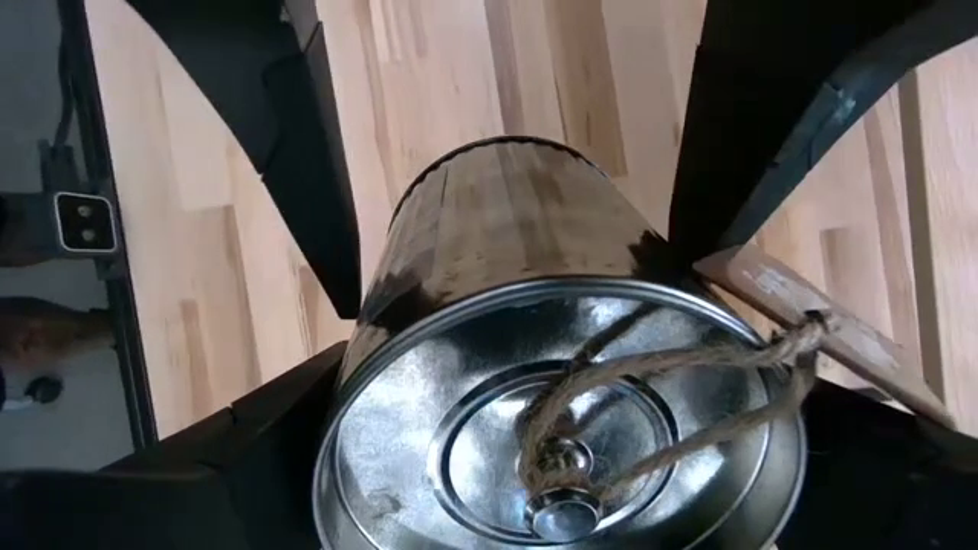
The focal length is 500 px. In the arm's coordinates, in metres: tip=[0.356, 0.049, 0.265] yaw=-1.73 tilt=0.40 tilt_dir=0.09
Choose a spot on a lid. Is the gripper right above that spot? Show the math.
Lid: pixel (419, 488)
Spot straight below the gripper: (545, 360)
Offset right in the image ≈ -0.020 m
Offset up in the image ≈ -0.017 m
Image right, in the arm's axes = (cos(yaw), sin(yaw)) = (cos(-1.73), sin(-1.73)) = (-0.159, -0.987)
Image up, in the arm's axes = (-sin(yaw), cos(yaw)) = (0.987, -0.159)
Move = offset right * image right + offset up * image up = -0.020 * (-0.159, -0.987) + (-0.017) * (0.987, -0.159) = (-0.014, 0.022) m
Target = tip + move = (0.356, 0.049) + (-0.014, 0.022) = (0.342, 0.071) m
Length of the move = sqrt((-0.014)^2 + 0.022^2) = 0.026 m
Lined up (within 0.02 m)? 0.026 >= 0.02, so no
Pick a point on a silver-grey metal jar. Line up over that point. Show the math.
Silver-grey metal jar: pixel (524, 260)
Spot straight below the gripper: (545, 360)
Offset right in the image ≈ -0.002 m
Offset up in the image ≈ 0.020 m
Image right, in the arm's axes = (cos(yaw), sin(yaw)) = (cos(-1.73), sin(-1.73)) = (-0.159, -0.987)
Image up, in the arm's axes = (-sin(yaw), cos(yaw)) = (0.987, -0.159)
Move = offset right * image right + offset up * image up = -0.002 * (-0.159, -0.987) + 0.020 * (0.987, -0.159) = (0.020, -0.001) m
Target = tip + move = (0.356, 0.049) + (0.020, -0.001) = (0.376, 0.048) m
Length of the move = sqrt(0.020^2 + (-0.001)^2) = 0.02002 m
Already lined up (within 0.02 m)? 0.02002 >= 0.02, so no
